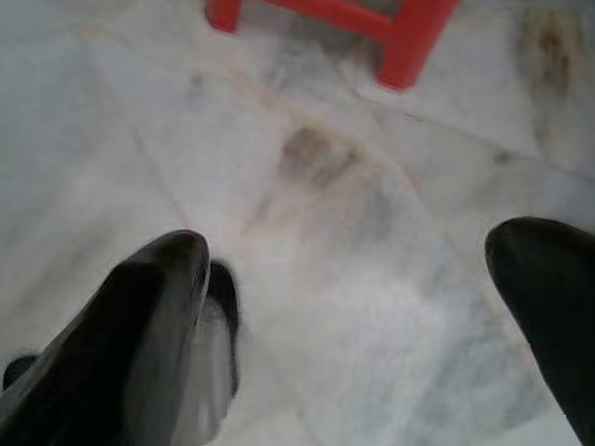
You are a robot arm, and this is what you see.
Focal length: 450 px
The camera is separated from the surface at 361,194 by 67 cm.
Along the camera's viewing axis, the surface at 290,436 is 63 cm out.
As for the surface at 341,292 and the surface at 560,239, the farther away is the surface at 341,292.
The z-distance from the camera to the surface at 389,151 is 68 cm.
